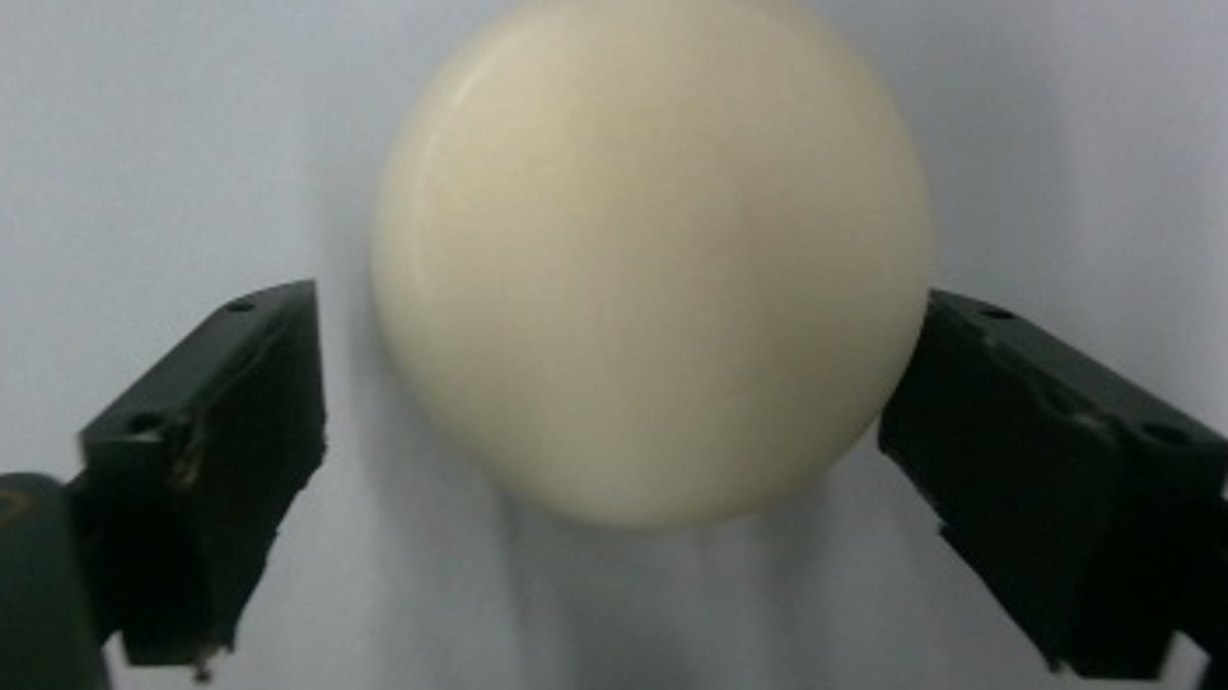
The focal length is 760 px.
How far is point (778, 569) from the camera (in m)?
0.124
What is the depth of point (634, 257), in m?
0.083
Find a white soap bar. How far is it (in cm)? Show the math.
Location: (655, 232)
Opposite edges: (376, 248), (928, 248)
Size in pixels = 928 - 376 = 552 px
Physical size ≈ 6.3 cm
Depth = focal length × physical size / size in pixels = 760 × 6.3 / 552 = 8.7 cm
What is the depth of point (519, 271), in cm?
8.4
